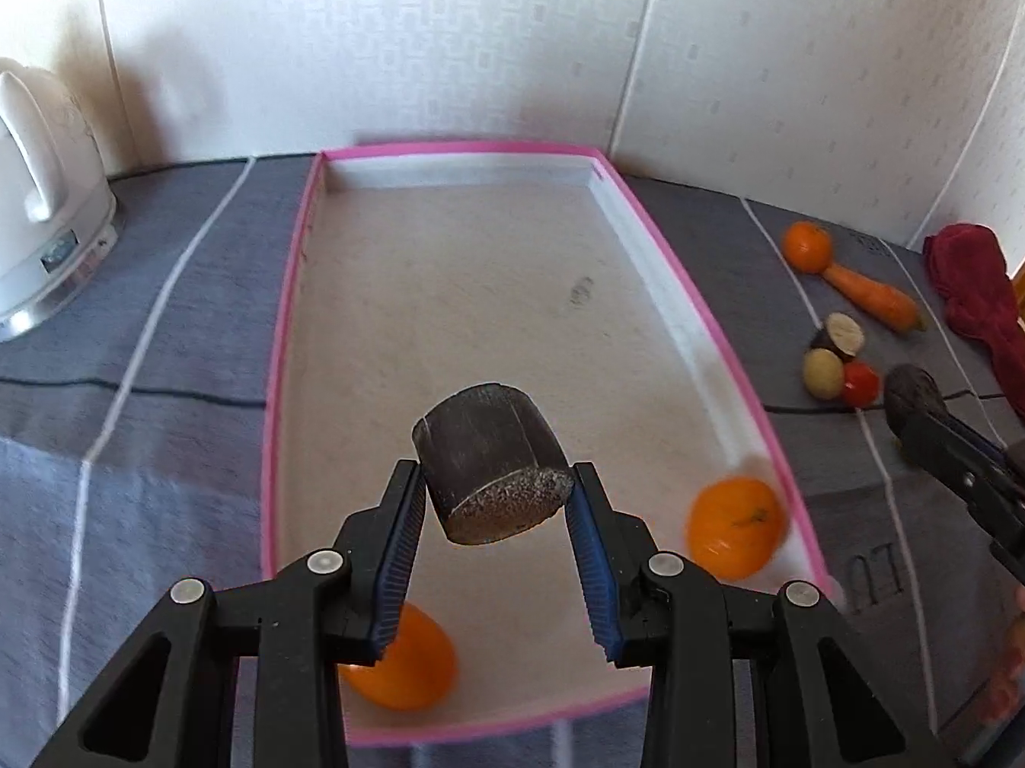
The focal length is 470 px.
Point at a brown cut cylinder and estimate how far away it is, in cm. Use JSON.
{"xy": [498, 473], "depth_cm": 9.7}
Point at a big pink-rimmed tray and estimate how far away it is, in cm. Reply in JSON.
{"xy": [443, 268], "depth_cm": 24.3}
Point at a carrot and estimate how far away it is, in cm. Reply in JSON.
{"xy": [883, 302], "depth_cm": 25.7}
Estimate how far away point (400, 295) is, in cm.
22.8
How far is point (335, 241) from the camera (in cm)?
24.9
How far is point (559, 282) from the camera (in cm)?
24.6
